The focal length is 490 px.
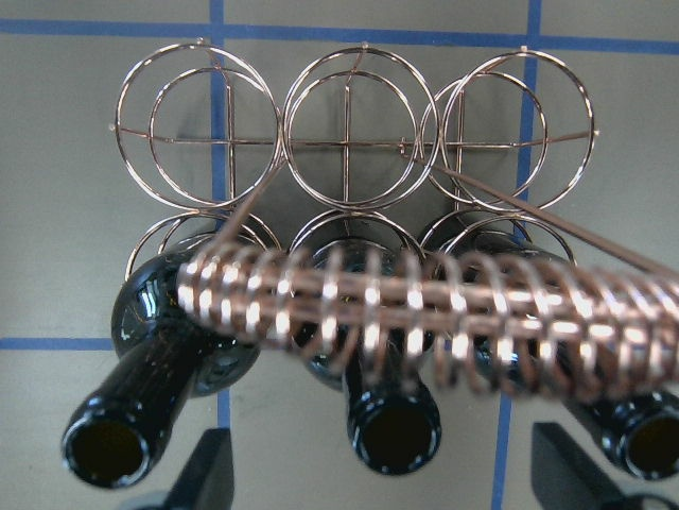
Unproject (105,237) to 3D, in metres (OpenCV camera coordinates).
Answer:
(-0.187, -0.011, 0.381)

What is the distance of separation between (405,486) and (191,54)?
393 mm

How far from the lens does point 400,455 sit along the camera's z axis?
0.472ft

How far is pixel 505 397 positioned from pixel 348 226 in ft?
0.66

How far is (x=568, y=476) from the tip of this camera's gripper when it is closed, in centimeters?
5.9

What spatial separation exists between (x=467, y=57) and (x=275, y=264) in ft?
1.16

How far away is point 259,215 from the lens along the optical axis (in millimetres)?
383

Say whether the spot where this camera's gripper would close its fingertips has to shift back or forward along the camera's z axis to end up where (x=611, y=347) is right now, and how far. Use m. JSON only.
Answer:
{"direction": "back", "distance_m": 0.088}

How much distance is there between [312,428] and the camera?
16.33 inches

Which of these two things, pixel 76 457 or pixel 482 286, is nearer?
pixel 482 286

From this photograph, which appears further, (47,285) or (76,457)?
(47,285)

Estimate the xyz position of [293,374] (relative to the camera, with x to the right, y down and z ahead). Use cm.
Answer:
(-4.4, 10.1, 40.6)

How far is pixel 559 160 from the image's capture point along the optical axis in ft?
1.28

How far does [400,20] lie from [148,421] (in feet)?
1.08

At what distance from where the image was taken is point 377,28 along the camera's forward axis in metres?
0.36

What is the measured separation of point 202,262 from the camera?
71 millimetres

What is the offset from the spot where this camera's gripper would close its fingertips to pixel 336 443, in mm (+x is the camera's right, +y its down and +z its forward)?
(-19, 103, 258)

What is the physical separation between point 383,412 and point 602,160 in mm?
338

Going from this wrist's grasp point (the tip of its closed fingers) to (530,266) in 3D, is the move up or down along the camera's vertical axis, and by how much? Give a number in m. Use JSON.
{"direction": "up", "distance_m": 0.057}

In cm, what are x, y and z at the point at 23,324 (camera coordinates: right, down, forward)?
(-25.6, 5.8, 38.8)

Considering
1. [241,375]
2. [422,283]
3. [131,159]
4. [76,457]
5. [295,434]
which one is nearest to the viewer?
[422,283]

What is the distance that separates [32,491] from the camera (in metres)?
0.41

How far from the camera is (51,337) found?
0.39 metres

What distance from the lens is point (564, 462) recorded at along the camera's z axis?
123mm

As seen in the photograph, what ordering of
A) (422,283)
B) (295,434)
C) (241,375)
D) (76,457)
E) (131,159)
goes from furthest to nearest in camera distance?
(295,434)
(131,159)
(241,375)
(76,457)
(422,283)

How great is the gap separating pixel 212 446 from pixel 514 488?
0.39 meters

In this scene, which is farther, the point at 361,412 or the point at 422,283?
the point at 361,412
